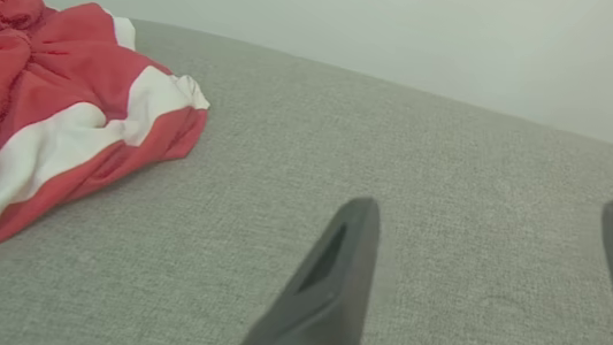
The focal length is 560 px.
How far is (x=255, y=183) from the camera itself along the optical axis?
0.316 m

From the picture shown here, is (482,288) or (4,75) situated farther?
(4,75)

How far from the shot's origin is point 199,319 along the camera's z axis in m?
0.239

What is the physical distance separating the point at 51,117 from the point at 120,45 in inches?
4.44

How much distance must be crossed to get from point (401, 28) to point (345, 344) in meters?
0.597

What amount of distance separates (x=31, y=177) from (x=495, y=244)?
216mm

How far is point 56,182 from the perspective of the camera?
28.2 centimetres

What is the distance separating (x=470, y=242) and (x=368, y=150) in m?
0.101

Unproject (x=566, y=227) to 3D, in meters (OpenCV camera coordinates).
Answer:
(0.149, 0.031, 0.301)

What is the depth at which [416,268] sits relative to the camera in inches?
10.41

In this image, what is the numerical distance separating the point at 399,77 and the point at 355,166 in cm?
35.7

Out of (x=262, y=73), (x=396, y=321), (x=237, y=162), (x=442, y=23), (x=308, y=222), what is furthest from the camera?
(x=442, y=23)

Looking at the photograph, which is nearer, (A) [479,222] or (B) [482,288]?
(B) [482,288]

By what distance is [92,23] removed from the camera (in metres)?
0.404

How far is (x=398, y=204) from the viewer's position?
307mm

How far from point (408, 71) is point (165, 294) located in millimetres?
479

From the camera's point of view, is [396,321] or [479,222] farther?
[479,222]

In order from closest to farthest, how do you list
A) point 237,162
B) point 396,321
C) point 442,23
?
point 396,321 < point 237,162 < point 442,23

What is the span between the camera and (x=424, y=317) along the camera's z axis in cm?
23.9

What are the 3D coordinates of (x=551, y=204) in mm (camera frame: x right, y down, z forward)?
(149, 19, 322)

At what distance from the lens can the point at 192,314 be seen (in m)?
0.241

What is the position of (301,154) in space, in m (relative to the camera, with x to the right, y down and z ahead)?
(-0.001, -0.010, 0.344)

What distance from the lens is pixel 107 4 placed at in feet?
2.415
